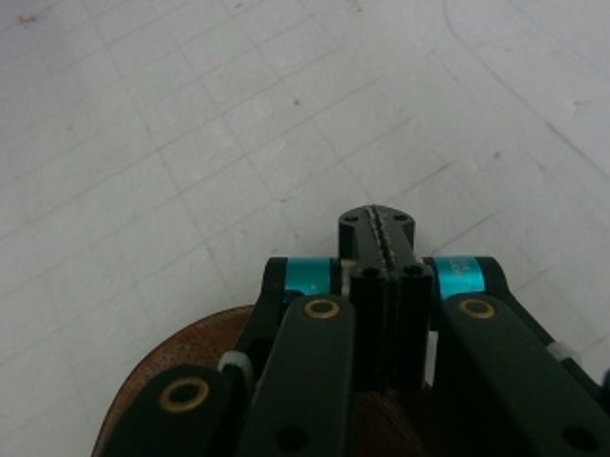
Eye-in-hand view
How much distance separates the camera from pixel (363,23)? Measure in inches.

5.7

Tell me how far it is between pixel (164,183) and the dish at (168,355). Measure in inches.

2.3

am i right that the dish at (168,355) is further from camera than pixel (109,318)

No.

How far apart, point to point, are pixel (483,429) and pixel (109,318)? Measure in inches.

4.0

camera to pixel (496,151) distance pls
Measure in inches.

4.6

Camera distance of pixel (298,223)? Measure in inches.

4.7

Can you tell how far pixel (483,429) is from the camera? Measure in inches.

2.1

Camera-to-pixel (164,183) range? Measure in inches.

5.3

